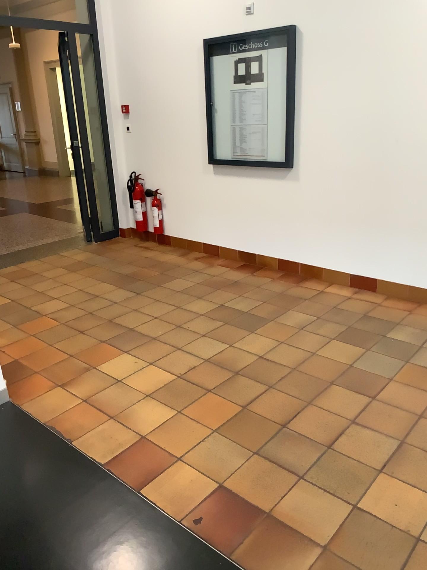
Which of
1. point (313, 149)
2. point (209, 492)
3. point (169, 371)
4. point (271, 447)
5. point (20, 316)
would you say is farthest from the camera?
point (313, 149)

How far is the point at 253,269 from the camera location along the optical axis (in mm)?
4621

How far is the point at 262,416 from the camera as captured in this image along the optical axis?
8.04ft

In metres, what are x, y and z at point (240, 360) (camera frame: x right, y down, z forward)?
(0.18, 0.52, 3.00)

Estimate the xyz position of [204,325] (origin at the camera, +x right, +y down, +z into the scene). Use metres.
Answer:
(-0.06, 0.34, 3.49)

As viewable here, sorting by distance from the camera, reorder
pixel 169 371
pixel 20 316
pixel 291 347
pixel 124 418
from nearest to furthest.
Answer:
pixel 124 418 → pixel 169 371 → pixel 291 347 → pixel 20 316

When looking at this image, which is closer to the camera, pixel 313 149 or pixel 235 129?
pixel 313 149

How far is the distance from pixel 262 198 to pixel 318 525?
10.6 ft

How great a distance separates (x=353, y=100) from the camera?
3.68 m

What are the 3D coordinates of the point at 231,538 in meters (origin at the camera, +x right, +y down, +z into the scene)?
(0.07, 0.97, 1.76)

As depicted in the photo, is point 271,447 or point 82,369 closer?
point 271,447

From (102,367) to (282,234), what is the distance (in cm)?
229

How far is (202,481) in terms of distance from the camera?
204 centimetres

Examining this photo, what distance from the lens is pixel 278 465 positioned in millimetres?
2104

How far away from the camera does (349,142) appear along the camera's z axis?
3805 mm

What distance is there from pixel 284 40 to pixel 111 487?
358cm

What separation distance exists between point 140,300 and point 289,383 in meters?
1.67

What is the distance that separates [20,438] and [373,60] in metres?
3.43

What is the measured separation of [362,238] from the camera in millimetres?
3990

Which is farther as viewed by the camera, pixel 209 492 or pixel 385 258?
pixel 385 258

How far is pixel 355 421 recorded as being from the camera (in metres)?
2.38

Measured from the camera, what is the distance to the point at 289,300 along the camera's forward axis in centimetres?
389

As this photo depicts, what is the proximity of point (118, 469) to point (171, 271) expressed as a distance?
2675mm
